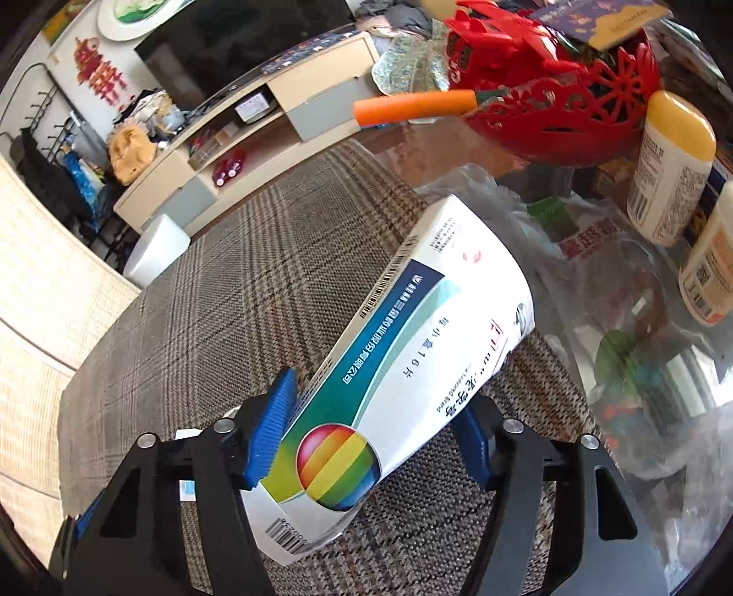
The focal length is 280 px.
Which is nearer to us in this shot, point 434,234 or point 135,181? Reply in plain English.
Point 434,234 is nearer the lens.
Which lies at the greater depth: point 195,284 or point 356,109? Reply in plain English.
The more distant is point 195,284.
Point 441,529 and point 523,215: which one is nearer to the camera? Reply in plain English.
Point 441,529 sits closer.
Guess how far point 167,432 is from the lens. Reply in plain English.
It's 7.2 in away.
